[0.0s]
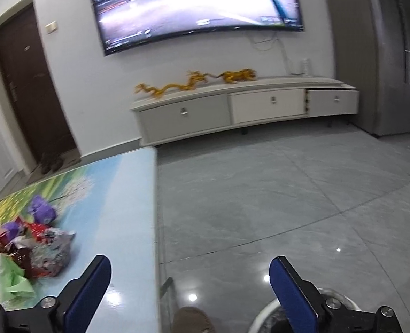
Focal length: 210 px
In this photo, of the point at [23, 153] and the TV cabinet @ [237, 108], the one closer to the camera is the TV cabinet @ [237, 108].
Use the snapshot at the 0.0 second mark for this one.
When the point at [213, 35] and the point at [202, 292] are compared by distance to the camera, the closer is the point at [202, 292].
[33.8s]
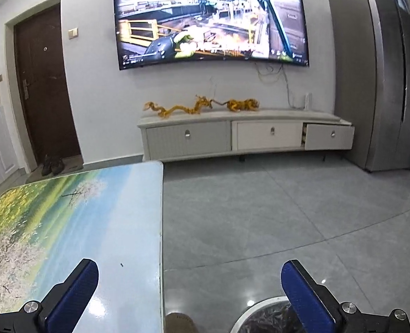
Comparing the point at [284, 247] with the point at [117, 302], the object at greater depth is the point at [284, 247].
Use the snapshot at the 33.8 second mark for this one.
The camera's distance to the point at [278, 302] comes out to 14.4 in.
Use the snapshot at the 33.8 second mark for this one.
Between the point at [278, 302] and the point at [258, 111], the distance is 57.3 in.
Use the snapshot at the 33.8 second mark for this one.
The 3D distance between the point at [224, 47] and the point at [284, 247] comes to 55.9 in.
